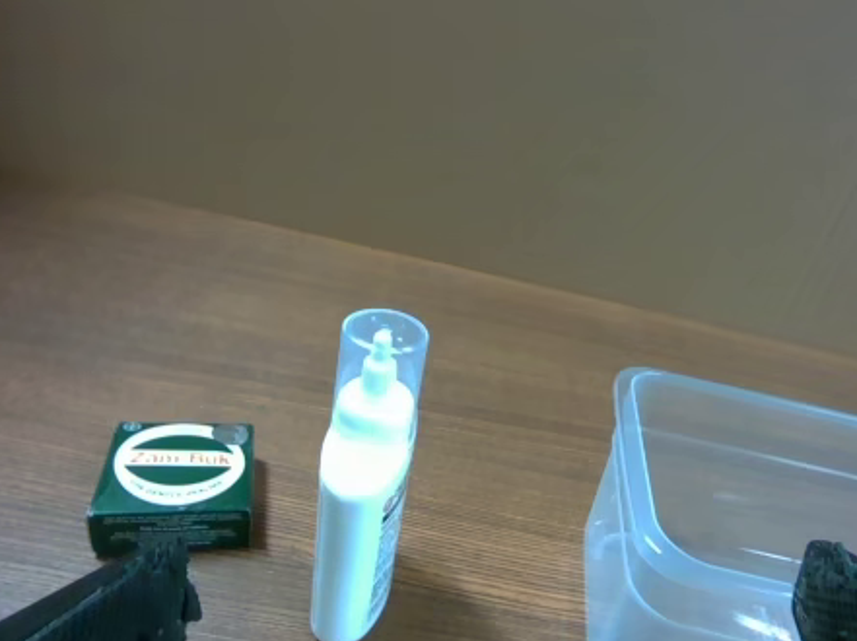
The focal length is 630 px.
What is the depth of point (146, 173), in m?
0.588
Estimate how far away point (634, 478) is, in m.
0.238
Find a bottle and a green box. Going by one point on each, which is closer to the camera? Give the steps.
Bottle: pixel (372, 434), depth ≈ 21.1 cm
Green box: pixel (173, 494), depth ≈ 27.5 cm
Comparison: 21.1 < 27.5
Closer to the camera: bottle
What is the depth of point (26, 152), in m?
0.586
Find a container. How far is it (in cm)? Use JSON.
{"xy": [749, 472], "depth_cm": 32.8}
